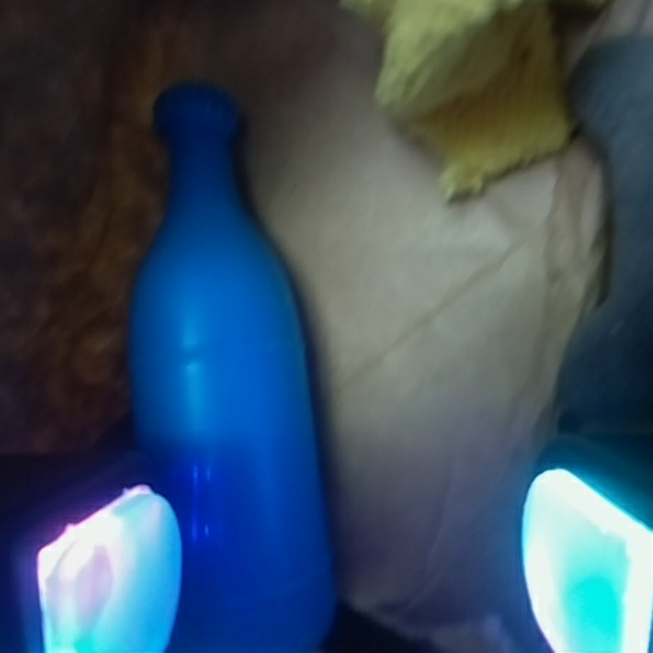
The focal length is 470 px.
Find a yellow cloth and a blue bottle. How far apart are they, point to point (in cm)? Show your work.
Yellow cloth: at (469, 80), depth ≈ 6.6 cm
Blue bottle: at (221, 394), depth ≈ 8.2 cm
Gap across the image ≈ 6.2 cm
Depth gap = 8.2 - 6.6 = 1.6 cm
Distance = √(gap across the image² + depth gap²) = √(6.2² + 1.6²) = 6.4 cm
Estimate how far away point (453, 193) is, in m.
0.08
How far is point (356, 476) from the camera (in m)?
0.10
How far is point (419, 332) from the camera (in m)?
0.09
